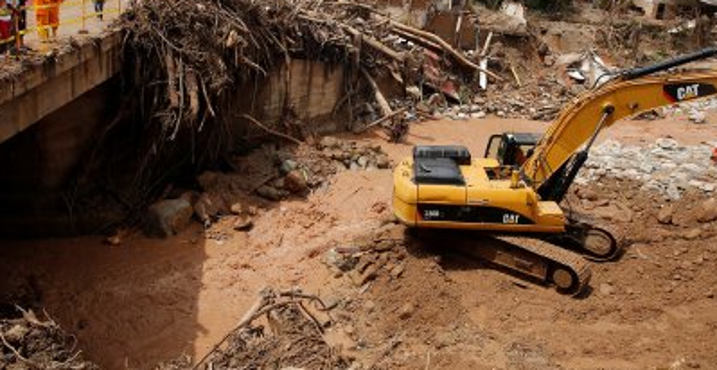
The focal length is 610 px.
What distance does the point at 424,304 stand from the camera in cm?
905

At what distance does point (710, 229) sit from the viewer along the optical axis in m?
10.8

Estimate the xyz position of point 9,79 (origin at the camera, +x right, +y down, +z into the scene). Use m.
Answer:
(-5.15, -1.55, 8.70)

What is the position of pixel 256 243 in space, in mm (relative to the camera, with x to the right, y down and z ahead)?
(-2061, 1161, 12139)

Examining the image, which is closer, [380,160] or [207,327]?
[207,327]

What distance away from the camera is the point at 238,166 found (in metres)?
14.3

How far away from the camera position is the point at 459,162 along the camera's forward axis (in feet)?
33.6

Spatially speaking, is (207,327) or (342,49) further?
(342,49)

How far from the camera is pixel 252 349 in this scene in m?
5.01

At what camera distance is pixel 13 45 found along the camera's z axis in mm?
10253

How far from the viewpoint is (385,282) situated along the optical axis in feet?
32.1

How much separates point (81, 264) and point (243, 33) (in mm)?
6249

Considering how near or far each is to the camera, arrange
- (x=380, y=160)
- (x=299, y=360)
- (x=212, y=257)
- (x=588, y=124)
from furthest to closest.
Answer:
(x=380, y=160)
(x=212, y=257)
(x=588, y=124)
(x=299, y=360)

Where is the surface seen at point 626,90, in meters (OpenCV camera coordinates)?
(3.89, -1.38, 9.11)

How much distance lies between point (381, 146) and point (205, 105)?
566 cm

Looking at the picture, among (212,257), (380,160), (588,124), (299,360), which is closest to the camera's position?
(299,360)

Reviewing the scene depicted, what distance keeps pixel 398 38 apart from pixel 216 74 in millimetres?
9556

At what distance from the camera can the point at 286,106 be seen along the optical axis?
16050 millimetres

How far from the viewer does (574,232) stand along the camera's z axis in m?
10.0

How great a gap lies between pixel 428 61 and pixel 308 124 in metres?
6.94

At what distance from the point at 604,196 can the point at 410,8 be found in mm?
16470

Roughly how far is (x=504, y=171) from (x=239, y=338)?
230 inches
